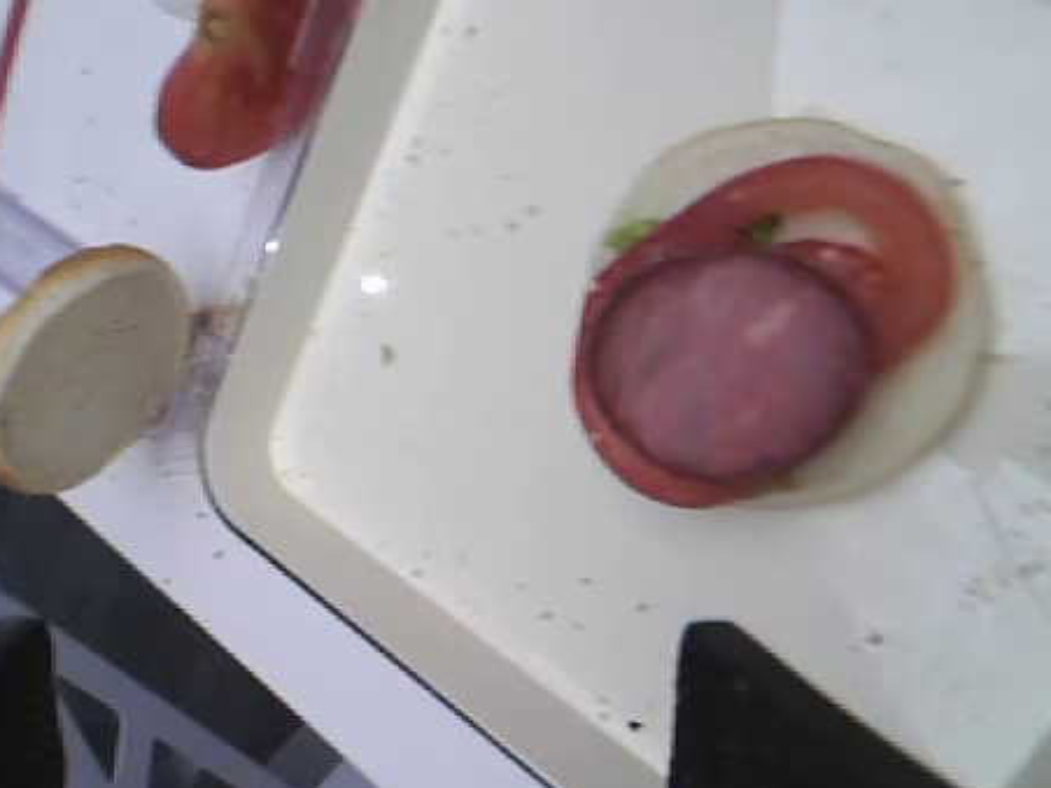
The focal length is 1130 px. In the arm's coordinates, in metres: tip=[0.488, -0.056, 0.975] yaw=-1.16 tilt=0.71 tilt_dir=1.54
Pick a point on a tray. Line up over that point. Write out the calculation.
Tray: at (565, 22)
Going straight down, the gripper lands at: (850, 482)
Offset right in the image ≈ -0.081 m
Offset up in the image ≈ 0.117 m
Image right, in the arm's axes = (cos(yaw), sin(yaw)) = (cos(-1.16), sin(-1.16)) = (0.399, -0.917)
Image up, in the arm's axes = (-sin(yaw), cos(yaw)) = (0.917, 0.399)
Move = offset right × image right + offset up × image up = -0.081 × (0.399, -0.917) + 0.117 × (0.917, 0.399) = (0.075, 0.121) m
New position = tip + move = (0.488, -0.056) + (0.075, 0.121) = (0.563, 0.065) m
Distance to move = √(0.075² + 0.121²) = 0.142 m
Lined up to begin with (within 0.02 m)? 0.142 ≥ 0.02, so no
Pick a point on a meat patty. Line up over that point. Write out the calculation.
Meat patty: at (730, 369)
Going straight down, the gripper lands at: (850, 482)
Offset right in the image ≈ -0.019 m
Offset up in the image ≈ 0.027 m
Image right, in the arm's axes = (cos(yaw), sin(yaw)) = (cos(-1.16), sin(-1.16)) = (0.399, -0.917)
Image up, in the arm's axes = (-sin(yaw), cos(yaw)) = (0.917, 0.399)
Move = offset right × image right + offset up × image up = -0.019 × (0.399, -0.917) + 0.027 × (0.917, 0.399) = (0.017, 0.028) m
New position = tip + move = (0.488, -0.056) + (0.017, 0.028) = (0.505, -0.028) m
Distance to move = √(0.017² + 0.028²) = 0.033 m
Lined up to begin with (within 0.02 m)? 0.033 ≥ 0.02, so no
